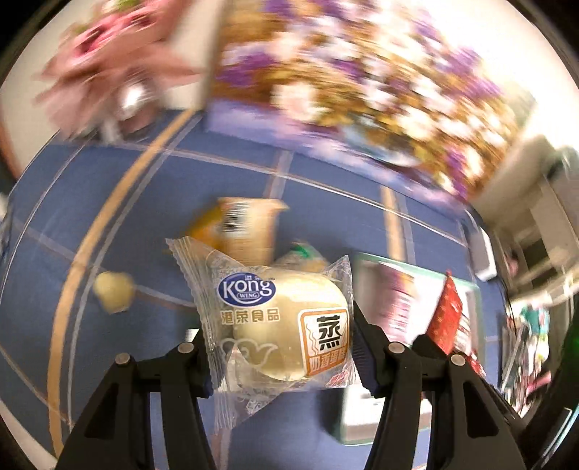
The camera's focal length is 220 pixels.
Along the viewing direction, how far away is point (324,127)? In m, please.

0.328 m

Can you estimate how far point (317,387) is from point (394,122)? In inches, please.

15.0 in

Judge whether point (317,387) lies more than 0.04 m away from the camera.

yes

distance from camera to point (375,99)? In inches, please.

10.8 in

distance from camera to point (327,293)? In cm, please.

9.6 cm

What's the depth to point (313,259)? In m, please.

0.245 m

